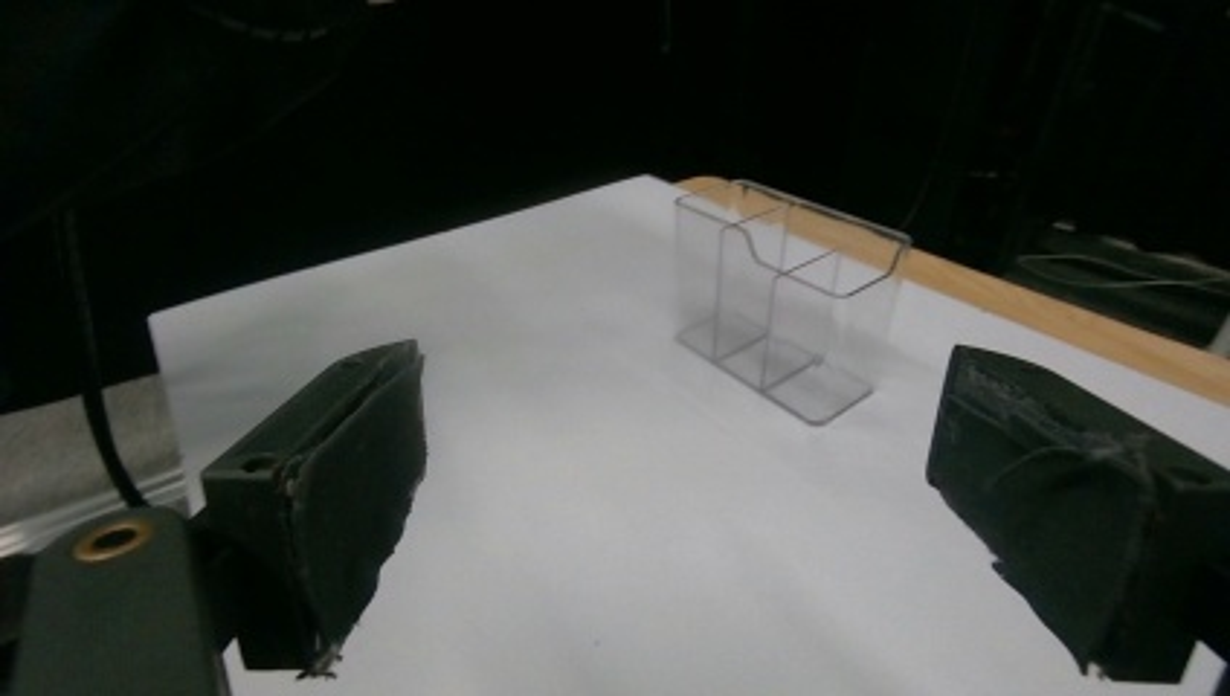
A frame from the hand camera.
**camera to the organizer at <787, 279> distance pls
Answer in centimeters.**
About 33.6 centimeters from the camera.

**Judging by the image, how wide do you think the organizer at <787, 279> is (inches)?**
Somewhere near 5.3 inches.

